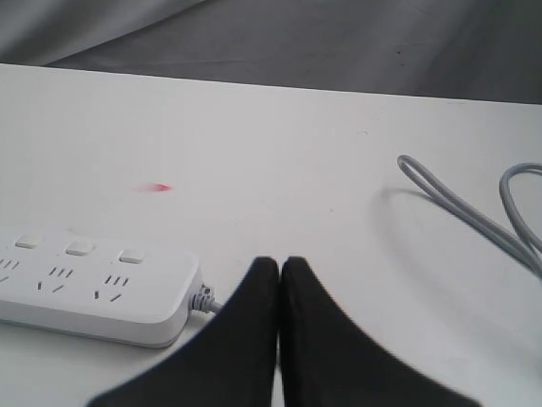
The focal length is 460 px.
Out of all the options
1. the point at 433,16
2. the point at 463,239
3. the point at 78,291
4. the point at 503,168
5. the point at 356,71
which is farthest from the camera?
the point at 356,71

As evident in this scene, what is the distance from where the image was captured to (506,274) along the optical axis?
1.246 feet

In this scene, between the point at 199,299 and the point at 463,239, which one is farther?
the point at 463,239

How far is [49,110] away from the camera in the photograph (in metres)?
0.618

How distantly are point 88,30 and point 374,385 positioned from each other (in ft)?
4.433

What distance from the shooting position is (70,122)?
1.938 feet

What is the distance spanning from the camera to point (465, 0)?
3.536 feet

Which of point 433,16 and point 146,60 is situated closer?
point 433,16

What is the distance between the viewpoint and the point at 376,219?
43.7cm

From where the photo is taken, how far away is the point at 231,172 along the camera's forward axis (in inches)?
19.65

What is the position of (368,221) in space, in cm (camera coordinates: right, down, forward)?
(9.0, 1.7, 43.3)

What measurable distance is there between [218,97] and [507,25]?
812 millimetres

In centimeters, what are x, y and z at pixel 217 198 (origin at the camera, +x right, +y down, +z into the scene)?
(-5.3, -0.5, 46.0)

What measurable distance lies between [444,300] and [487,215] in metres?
0.129

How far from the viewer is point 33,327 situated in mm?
332

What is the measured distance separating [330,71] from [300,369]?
1.216 m

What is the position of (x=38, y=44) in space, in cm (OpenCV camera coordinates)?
(-62.9, -43.2, 126.0)

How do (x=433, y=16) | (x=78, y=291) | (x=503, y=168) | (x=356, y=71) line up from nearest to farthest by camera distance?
(x=78, y=291) → (x=503, y=168) → (x=433, y=16) → (x=356, y=71)

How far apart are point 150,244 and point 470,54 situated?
3.384 ft

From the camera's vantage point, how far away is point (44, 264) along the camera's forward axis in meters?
0.339

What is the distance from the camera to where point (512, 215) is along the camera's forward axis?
44.0 centimetres

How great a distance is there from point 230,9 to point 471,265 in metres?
0.970

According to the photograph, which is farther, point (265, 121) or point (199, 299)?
point (265, 121)
